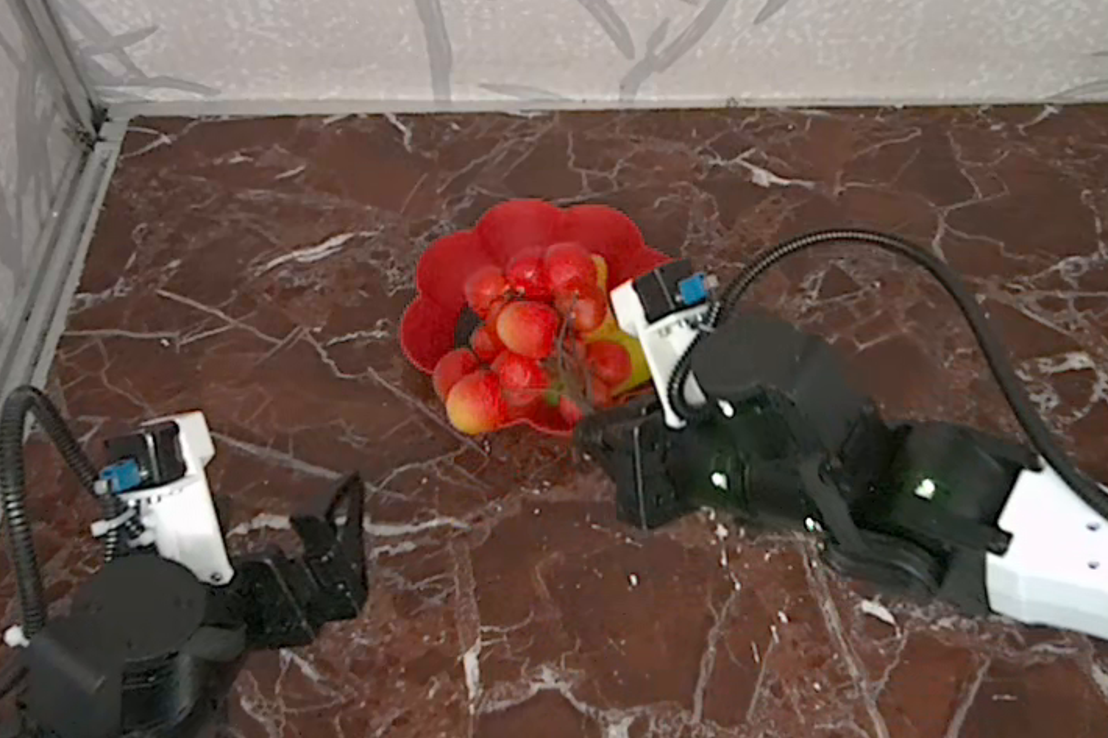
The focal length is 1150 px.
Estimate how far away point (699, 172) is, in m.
1.185
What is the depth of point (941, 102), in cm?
126.8
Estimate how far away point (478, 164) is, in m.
1.202
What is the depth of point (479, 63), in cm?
124.0
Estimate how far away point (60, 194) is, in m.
1.227
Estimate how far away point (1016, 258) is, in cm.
111.9
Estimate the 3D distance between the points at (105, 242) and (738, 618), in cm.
69.7
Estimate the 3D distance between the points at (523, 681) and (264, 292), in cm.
44.0
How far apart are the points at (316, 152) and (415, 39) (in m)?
0.158
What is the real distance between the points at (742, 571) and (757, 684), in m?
0.087
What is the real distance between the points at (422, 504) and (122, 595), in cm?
45.1
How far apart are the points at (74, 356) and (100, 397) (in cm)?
5.9
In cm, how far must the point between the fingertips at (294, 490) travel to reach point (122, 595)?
20.5
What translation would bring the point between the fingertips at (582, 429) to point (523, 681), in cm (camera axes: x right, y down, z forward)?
-4.4, 20.9, 10.7
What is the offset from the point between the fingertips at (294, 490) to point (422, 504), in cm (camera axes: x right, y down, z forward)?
4.7, 6.9, 23.6
